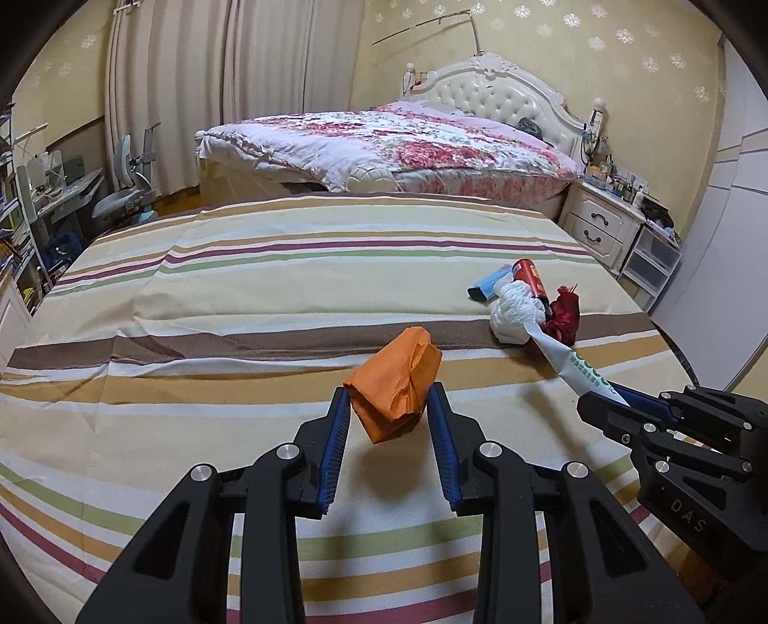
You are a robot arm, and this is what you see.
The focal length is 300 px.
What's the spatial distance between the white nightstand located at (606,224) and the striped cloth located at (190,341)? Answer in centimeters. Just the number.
198.0

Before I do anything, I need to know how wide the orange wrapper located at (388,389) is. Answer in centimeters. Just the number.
3.2

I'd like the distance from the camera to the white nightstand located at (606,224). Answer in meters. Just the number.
1.355

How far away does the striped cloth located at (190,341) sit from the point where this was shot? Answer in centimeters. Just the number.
17.6

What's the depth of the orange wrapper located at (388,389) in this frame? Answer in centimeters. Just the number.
11.5

